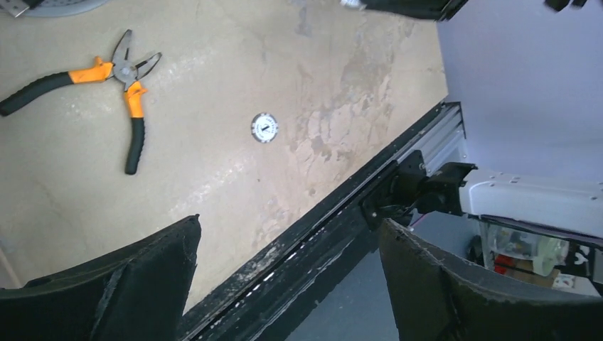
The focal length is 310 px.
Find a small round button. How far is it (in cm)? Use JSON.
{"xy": [264, 128], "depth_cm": 41.5}
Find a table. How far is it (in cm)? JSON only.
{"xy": [214, 64], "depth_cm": 36.5}
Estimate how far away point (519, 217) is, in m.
0.41
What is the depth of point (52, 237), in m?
0.29
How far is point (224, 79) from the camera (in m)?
0.38
